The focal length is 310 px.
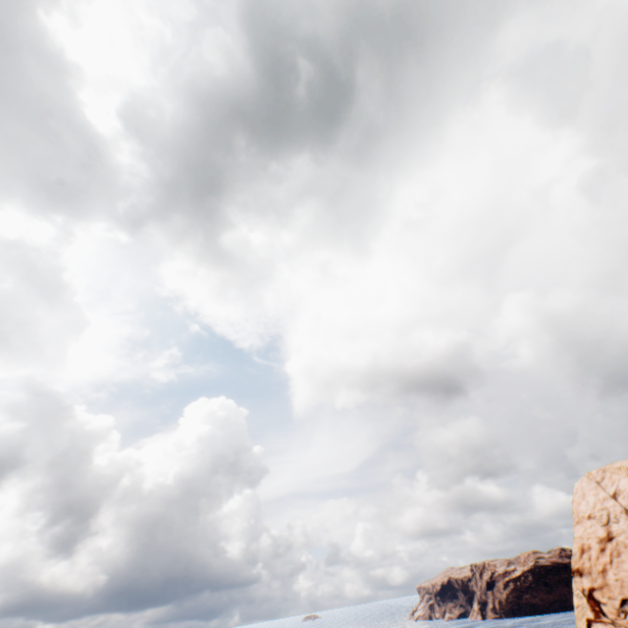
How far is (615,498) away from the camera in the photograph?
6831 cm

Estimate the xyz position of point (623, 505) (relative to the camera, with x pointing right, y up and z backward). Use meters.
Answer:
(65.63, -40.67, -66.56)

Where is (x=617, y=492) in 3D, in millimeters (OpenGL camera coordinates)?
(66434, -38959, -68688)

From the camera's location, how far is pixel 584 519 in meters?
71.9

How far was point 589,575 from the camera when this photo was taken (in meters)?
65.6

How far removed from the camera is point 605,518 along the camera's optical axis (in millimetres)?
68438

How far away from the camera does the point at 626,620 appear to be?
57.9 meters

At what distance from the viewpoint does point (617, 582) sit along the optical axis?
202ft

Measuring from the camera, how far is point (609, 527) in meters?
67.1

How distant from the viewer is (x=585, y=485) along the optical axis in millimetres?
75750

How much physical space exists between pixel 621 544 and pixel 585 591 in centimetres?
1223

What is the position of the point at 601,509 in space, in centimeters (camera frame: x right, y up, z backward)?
(6393, -4360, -6994)

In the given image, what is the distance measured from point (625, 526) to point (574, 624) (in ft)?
124

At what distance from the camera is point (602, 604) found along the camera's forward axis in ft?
203
